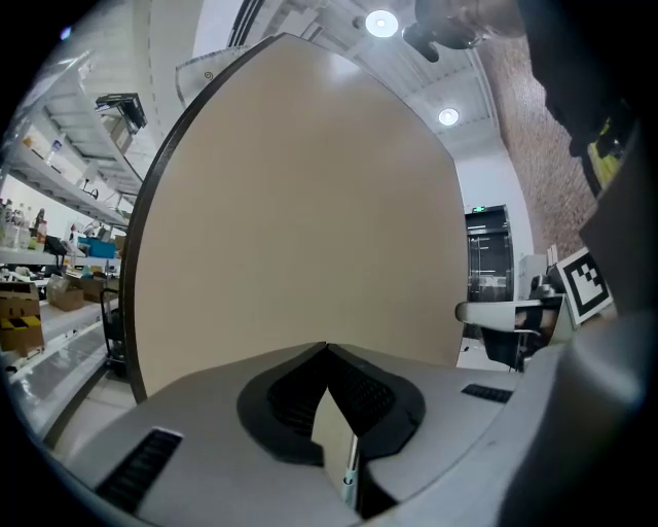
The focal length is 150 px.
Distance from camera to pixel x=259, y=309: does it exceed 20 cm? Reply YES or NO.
NO

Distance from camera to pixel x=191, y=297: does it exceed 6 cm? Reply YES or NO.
YES

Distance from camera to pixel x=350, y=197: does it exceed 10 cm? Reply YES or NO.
YES

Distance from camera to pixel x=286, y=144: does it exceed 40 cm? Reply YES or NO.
NO

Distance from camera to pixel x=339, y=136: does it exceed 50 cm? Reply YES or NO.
NO

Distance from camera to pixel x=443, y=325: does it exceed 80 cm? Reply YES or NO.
NO

